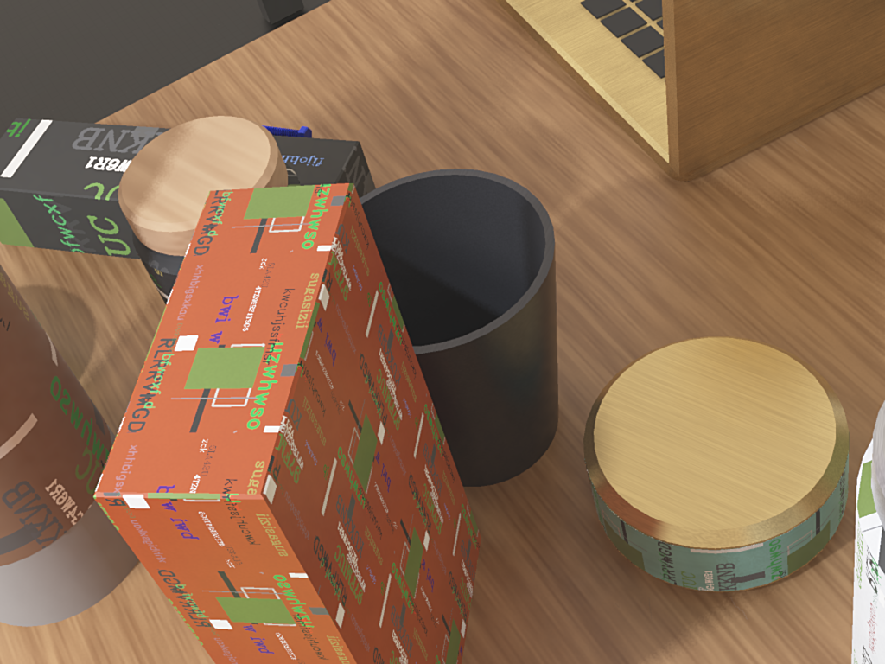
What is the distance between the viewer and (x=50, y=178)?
58.6 cm

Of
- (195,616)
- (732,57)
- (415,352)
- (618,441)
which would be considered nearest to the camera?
(195,616)

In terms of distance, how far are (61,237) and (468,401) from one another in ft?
0.861

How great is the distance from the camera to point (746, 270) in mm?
516

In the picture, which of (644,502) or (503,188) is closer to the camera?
(644,502)

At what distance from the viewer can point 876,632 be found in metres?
0.298

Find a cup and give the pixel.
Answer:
(462,284)

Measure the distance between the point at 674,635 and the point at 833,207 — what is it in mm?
199

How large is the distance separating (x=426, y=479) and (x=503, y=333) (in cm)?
5.1

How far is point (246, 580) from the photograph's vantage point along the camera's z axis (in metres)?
0.306

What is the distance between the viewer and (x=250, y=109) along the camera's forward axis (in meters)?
0.654

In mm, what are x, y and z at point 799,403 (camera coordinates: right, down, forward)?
(115, 23, 427)

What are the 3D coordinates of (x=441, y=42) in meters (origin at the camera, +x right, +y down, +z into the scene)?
(-0.001, -0.143, 0.656)

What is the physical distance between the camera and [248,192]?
34.2 centimetres

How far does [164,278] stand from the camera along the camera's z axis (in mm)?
437

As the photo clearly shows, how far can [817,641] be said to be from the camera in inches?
16.16

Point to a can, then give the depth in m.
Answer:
(718, 462), 0.419 m

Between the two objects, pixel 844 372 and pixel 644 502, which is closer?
pixel 644 502

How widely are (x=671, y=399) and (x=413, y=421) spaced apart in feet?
0.332
